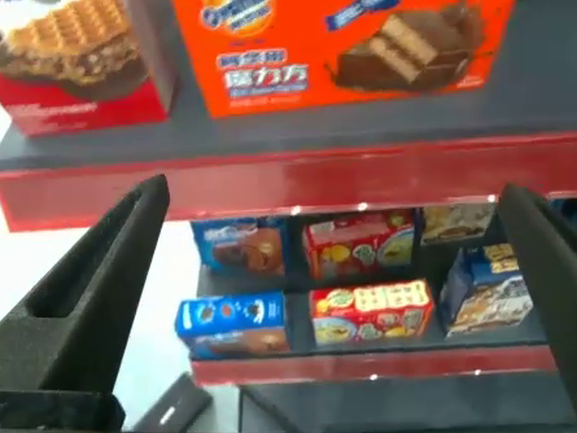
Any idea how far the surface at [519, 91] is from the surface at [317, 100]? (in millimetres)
Roughly 124 mm.
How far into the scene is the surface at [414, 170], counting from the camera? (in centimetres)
It's 24.8 cm away.
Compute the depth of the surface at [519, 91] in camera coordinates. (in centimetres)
Approximately 25.5 cm.
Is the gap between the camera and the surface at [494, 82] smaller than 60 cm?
yes
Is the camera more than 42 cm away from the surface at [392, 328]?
yes
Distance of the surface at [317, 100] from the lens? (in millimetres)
Approximately 261 mm.
